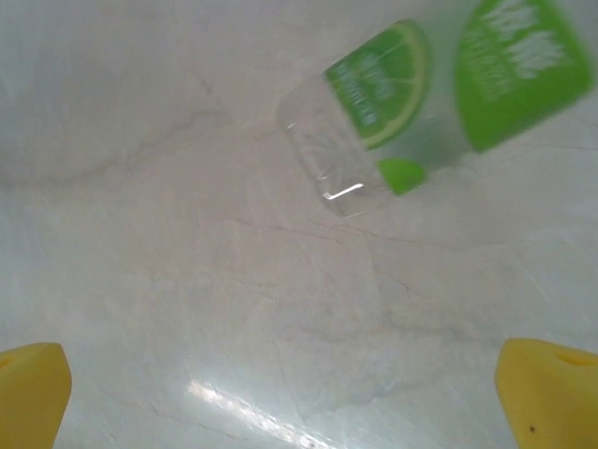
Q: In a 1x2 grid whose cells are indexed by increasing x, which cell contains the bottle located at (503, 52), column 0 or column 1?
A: Column 1.
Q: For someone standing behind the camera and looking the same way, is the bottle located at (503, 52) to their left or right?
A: Right.
